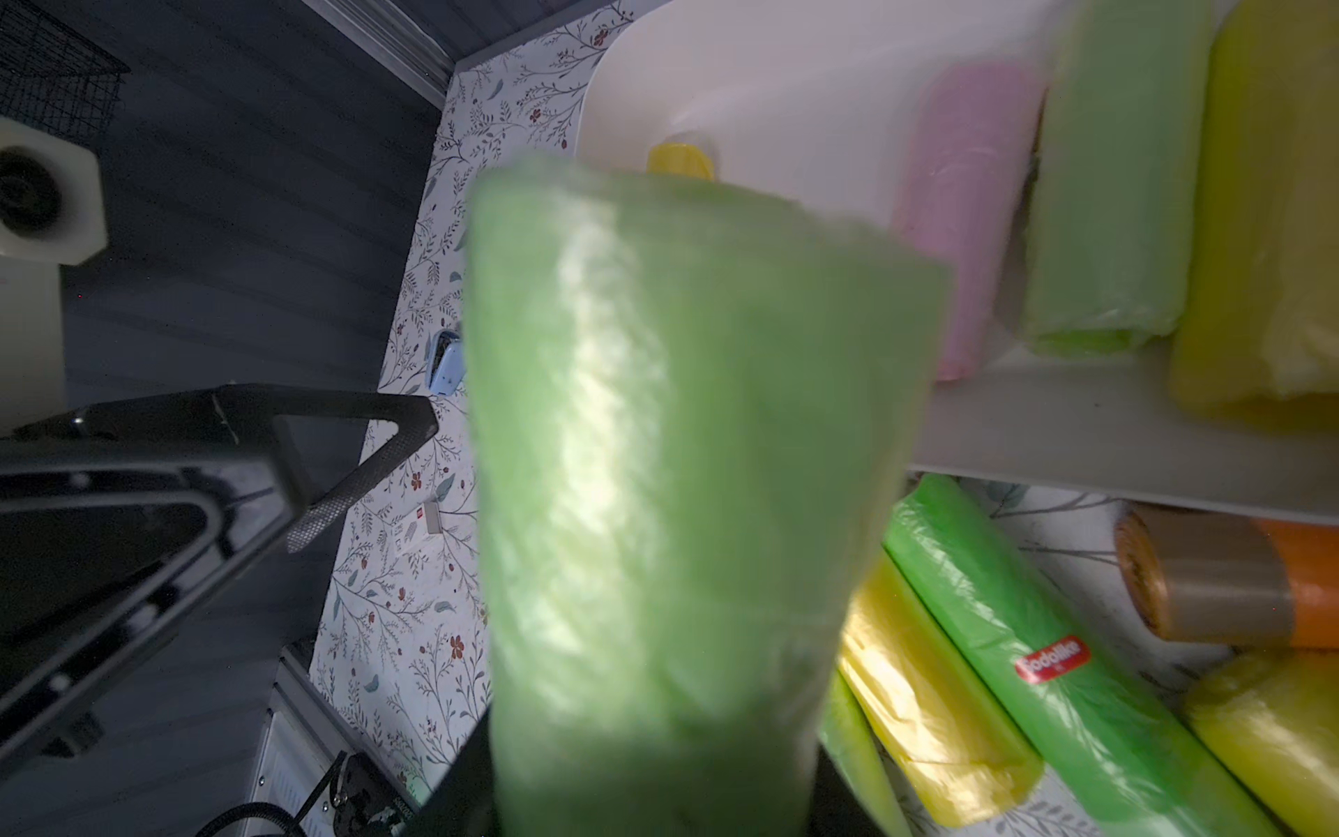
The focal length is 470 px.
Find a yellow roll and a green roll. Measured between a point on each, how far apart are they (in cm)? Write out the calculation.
Yellow roll: pixel (969, 762), depth ≈ 18.0 cm
Green roll: pixel (1146, 780), depth ≈ 15.8 cm
Offset across the image ≈ 4.5 cm
Depth offset = 18.0 − 15.8 = 2.2 cm
Total distance = √(offset across the image² + depth offset²) = √(4.5² + 2.2²) = 5.0 cm
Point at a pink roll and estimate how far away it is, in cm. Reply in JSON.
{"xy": [969, 158], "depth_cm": 21.2}
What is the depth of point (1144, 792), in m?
0.158
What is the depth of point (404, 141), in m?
0.621
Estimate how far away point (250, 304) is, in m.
0.513
